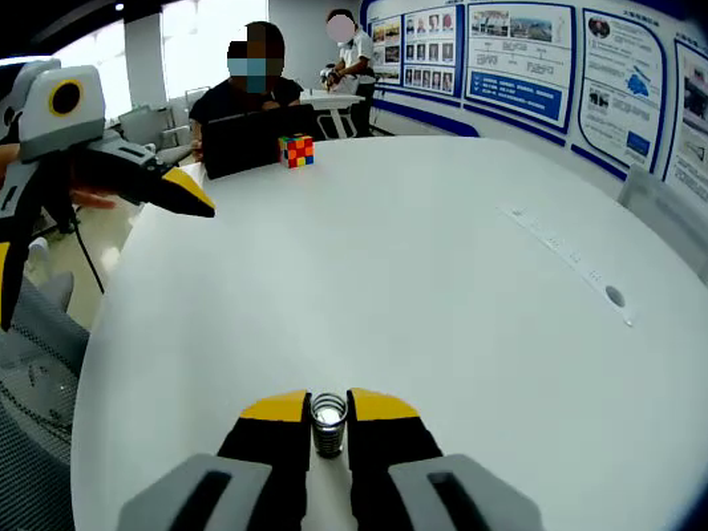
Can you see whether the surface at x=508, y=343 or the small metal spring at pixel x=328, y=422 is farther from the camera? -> The surface at x=508, y=343
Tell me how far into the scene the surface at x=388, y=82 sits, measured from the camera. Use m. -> 3.375 m
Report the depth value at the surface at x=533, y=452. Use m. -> 0.131 m
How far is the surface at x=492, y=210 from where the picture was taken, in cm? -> 40.0 cm
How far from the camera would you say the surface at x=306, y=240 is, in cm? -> 31.5 cm
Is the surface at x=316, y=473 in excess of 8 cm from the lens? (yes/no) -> Yes
